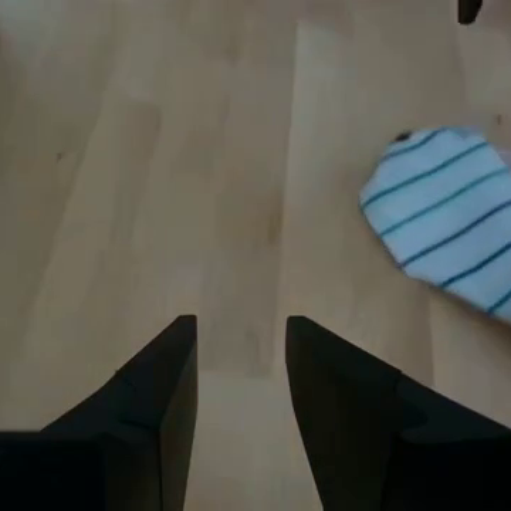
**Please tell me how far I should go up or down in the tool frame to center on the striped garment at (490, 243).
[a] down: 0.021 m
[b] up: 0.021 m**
[a]

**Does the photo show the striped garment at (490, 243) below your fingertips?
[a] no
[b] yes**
[a]

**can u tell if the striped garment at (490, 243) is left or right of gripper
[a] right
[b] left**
[a]

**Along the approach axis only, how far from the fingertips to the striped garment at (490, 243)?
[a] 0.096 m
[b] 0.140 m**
[b]

